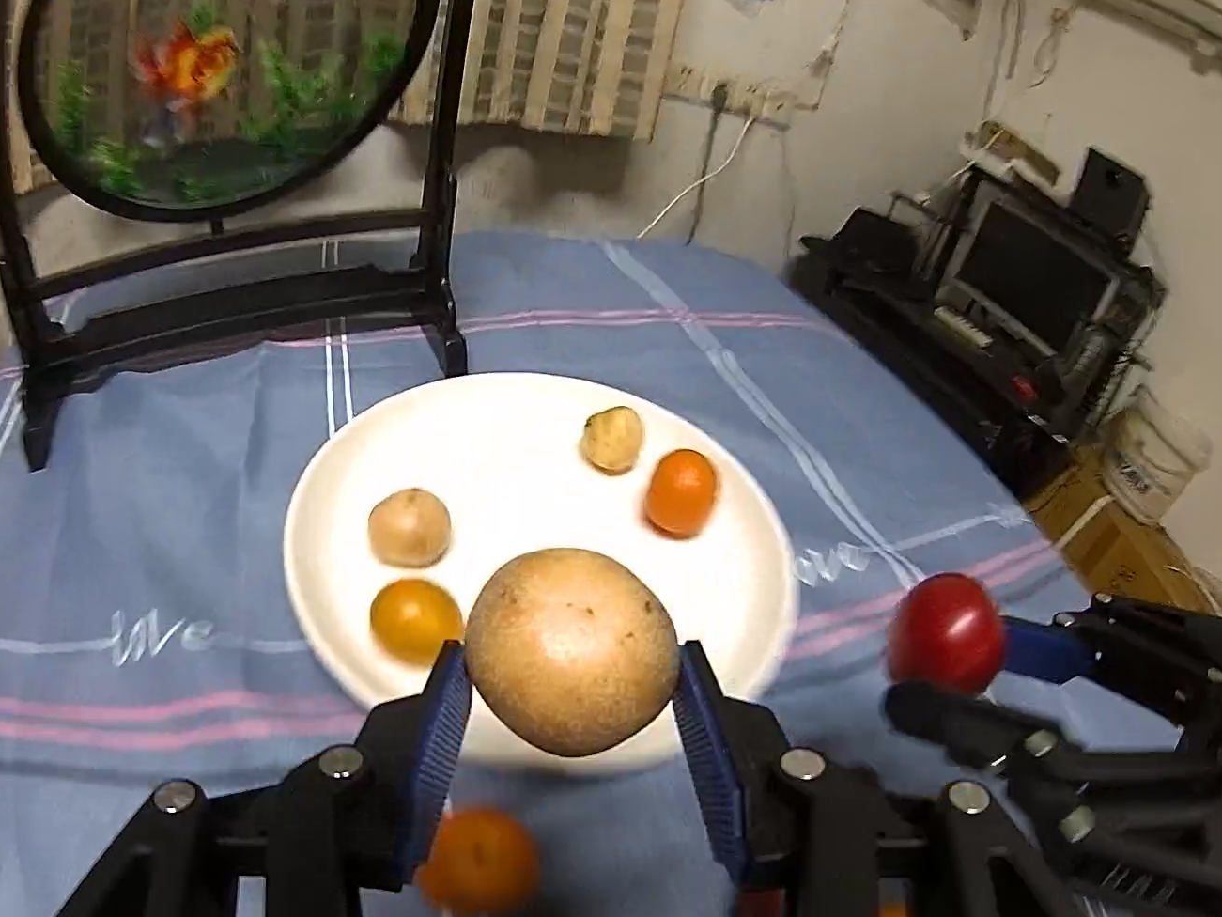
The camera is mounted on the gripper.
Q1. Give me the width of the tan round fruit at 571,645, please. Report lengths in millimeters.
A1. 39 mm

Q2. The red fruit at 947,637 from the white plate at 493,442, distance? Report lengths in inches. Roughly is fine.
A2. 11 in

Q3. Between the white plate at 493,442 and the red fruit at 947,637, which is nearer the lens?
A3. the red fruit

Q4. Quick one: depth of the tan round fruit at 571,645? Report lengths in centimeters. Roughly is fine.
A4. 10 cm

